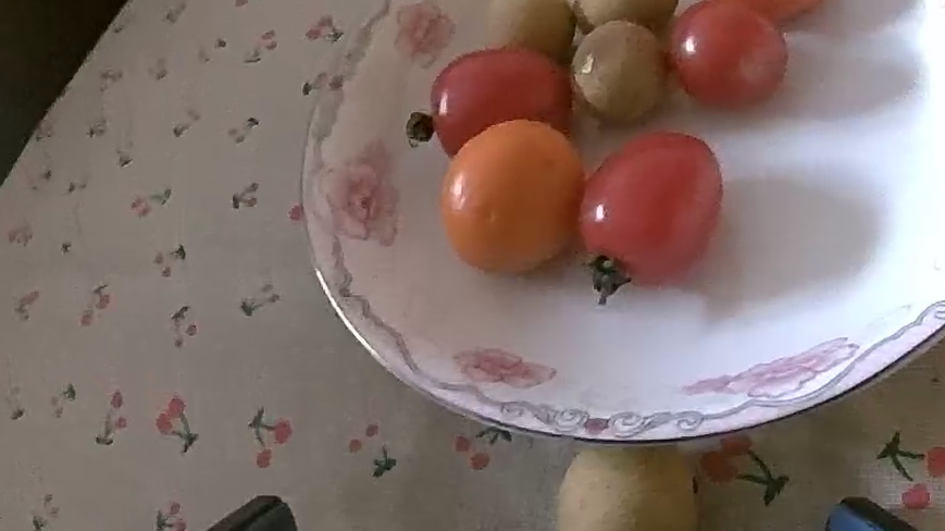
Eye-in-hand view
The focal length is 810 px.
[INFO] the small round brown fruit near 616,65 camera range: 19 centimetres
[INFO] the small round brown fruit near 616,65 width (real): 2 centimetres
